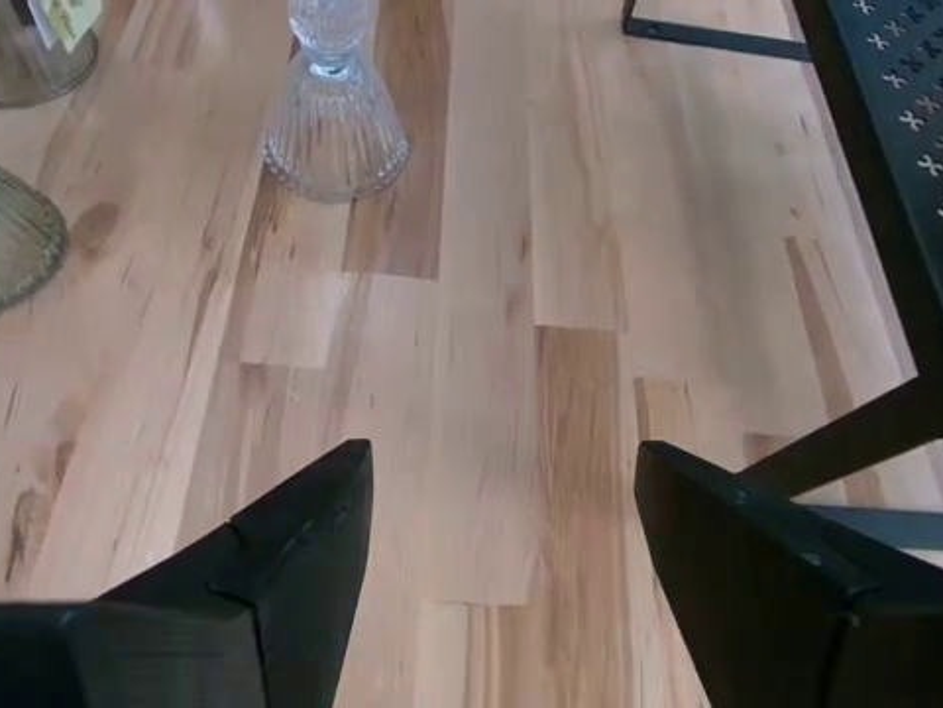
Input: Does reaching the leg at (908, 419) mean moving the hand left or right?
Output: Right.
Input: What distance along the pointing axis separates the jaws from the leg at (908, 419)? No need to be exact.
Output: ~0.04 metres.
